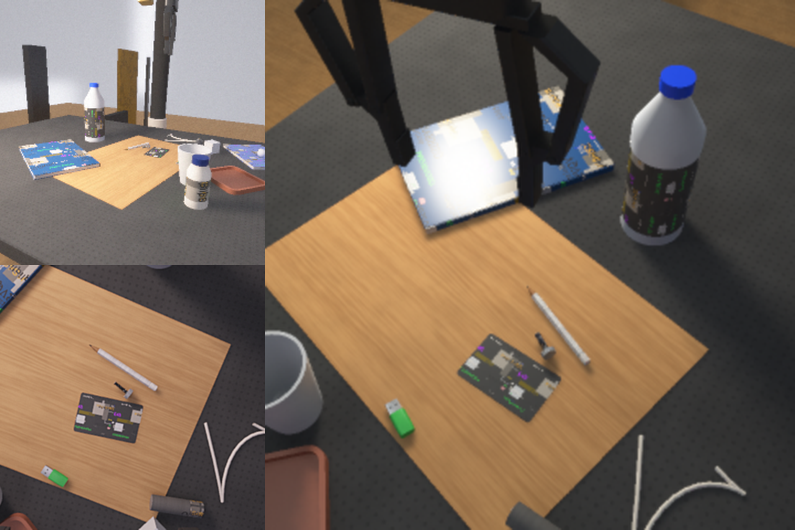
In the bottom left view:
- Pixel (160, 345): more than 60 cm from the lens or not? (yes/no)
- No.
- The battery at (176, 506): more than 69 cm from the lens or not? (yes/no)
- No.
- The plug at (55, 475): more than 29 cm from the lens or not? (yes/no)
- Yes.
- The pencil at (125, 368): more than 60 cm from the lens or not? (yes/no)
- No.
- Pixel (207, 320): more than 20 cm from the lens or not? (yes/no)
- Yes.
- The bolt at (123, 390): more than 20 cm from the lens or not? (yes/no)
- Yes.
